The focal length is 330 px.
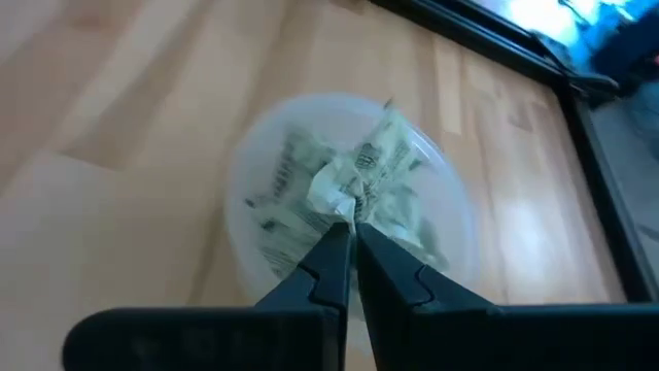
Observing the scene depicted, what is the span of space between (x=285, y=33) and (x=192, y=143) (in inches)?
5.59

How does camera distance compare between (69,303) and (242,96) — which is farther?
(242,96)

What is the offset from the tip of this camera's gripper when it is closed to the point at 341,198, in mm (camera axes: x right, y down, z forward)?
(-6, -14, 2)

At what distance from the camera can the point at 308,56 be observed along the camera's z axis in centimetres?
28.8

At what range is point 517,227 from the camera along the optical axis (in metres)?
0.28

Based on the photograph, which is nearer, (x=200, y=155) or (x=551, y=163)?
(x=200, y=155)

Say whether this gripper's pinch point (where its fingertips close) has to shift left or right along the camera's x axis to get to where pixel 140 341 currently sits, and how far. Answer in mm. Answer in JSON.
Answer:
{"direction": "left", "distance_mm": 30}

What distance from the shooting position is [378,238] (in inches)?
3.59

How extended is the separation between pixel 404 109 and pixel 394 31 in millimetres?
112

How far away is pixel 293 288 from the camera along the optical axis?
0.07 meters

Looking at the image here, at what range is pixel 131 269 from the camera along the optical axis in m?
0.17

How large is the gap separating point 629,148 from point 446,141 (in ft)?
8.77

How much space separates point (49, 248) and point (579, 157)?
47.2 centimetres

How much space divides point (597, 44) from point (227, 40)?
11.993ft

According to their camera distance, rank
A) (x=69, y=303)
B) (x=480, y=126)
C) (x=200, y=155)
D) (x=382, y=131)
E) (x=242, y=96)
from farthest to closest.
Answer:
(x=480, y=126), (x=242, y=96), (x=200, y=155), (x=69, y=303), (x=382, y=131)

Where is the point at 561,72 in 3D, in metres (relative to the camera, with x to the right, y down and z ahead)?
(0.295, -0.140, 0.417)

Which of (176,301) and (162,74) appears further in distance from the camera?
(162,74)

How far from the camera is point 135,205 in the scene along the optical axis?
0.592 feet

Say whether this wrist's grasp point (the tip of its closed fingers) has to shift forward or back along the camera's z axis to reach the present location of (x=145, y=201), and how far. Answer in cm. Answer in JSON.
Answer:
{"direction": "forward", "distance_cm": 7.4}

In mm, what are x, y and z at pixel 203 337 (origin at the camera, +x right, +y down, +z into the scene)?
(-13, 16, 35)

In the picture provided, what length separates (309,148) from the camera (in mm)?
131

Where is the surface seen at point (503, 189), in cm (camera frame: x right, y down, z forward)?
(15.8, 0.4, 30.0)

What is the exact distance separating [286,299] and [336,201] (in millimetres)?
52

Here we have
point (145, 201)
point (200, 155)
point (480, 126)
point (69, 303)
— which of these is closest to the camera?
point (69, 303)

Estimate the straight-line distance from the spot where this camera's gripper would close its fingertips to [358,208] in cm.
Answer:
1.1

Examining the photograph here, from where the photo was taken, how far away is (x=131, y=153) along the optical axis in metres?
0.19

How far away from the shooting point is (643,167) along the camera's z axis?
2130 mm
